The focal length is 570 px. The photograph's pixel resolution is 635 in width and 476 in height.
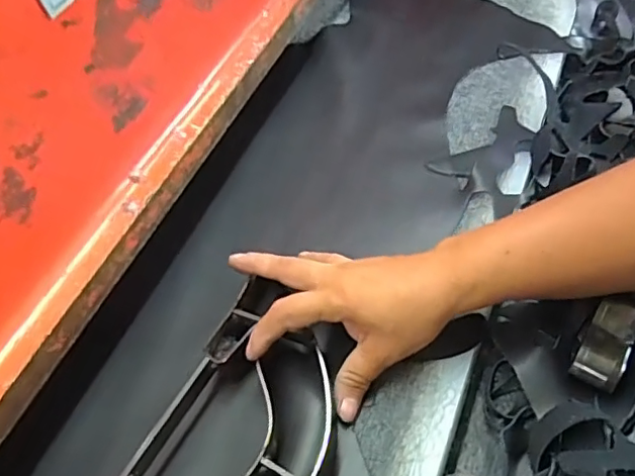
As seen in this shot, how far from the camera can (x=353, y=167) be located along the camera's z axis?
0.534 metres

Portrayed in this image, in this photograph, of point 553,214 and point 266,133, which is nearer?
point 553,214

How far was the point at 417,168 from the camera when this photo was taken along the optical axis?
0.523m

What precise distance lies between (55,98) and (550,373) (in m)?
0.381

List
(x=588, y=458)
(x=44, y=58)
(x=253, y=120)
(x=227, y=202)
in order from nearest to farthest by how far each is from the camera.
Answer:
(x=588, y=458) < (x=44, y=58) < (x=227, y=202) < (x=253, y=120)

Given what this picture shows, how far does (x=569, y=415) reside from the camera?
352 millimetres

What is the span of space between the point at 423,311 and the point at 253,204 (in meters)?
0.212

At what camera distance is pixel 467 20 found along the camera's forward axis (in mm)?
651

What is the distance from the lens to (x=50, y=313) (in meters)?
0.402

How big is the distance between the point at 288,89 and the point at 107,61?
232 millimetres

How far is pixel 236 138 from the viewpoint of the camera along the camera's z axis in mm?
586

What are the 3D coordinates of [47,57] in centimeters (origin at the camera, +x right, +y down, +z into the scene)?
(-15.9, -10.9, 38.7)

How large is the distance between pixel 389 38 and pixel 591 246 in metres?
0.391

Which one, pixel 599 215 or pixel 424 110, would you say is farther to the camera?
pixel 424 110

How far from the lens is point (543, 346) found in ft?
1.321

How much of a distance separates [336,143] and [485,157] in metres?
0.143

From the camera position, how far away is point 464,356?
39.8 cm

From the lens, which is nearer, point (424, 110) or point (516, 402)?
point (516, 402)

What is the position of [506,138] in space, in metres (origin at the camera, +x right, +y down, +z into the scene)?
(0.183, -0.095, 0.528)

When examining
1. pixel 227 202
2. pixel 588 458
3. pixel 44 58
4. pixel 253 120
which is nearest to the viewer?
pixel 588 458

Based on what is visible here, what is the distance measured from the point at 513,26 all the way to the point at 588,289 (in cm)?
37.9

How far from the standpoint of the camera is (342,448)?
14.86 inches

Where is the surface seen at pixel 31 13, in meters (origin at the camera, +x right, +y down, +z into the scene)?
(-0.161, -0.130, 0.374)
